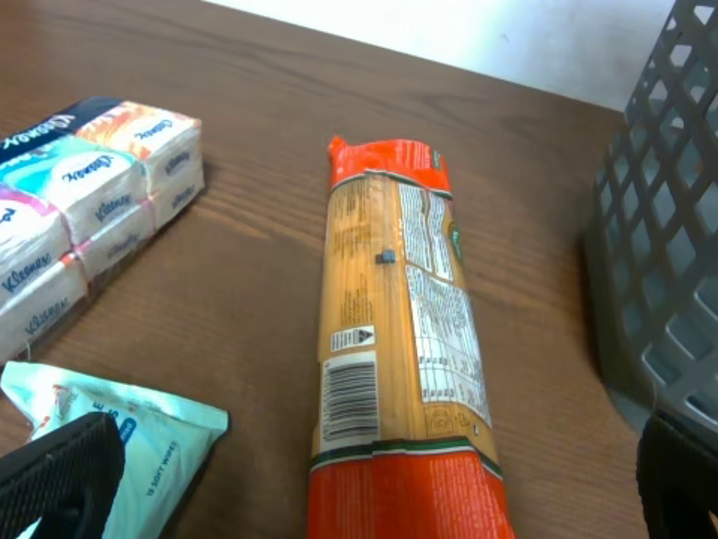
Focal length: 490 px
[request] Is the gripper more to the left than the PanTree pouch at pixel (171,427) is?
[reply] no
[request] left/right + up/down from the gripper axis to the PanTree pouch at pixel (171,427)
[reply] left 71 mm; down 68 mm
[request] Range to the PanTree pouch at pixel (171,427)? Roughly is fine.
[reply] about 191 mm
